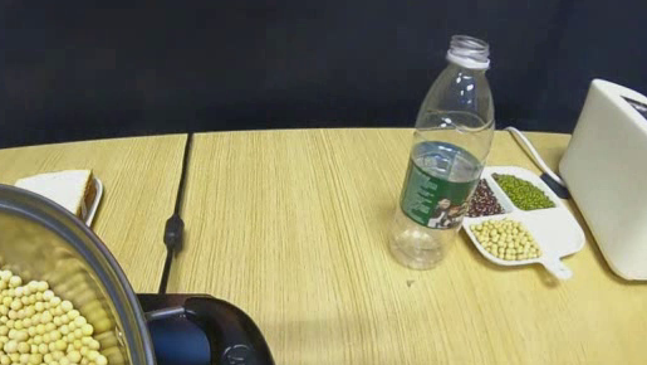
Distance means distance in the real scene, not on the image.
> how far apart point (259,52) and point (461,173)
About 14.5 inches.
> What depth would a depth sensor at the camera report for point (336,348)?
11.6 inches from the camera.
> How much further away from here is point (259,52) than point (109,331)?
It's 16.1 inches deeper.
